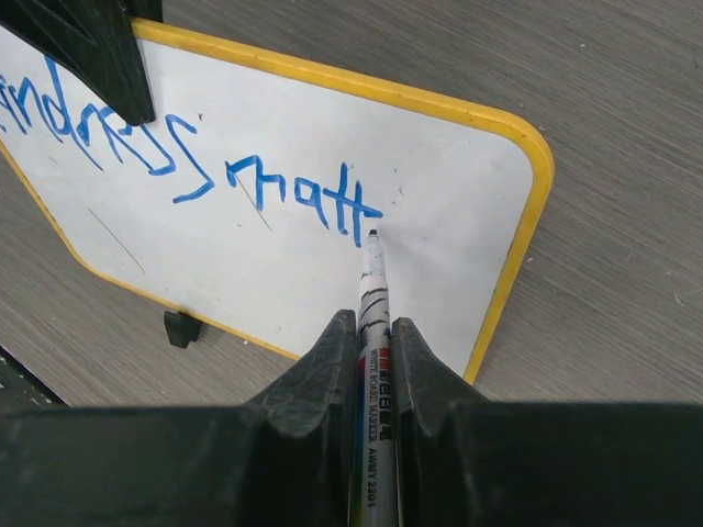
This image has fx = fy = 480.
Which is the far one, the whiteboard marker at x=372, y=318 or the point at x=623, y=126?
the point at x=623, y=126
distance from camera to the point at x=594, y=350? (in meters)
0.298 meters
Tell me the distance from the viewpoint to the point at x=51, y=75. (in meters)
0.219 meters
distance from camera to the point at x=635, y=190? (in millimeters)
300 millimeters
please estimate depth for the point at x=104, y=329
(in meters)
0.388 meters
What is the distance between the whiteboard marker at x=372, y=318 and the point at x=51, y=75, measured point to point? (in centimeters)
19.1 centimeters
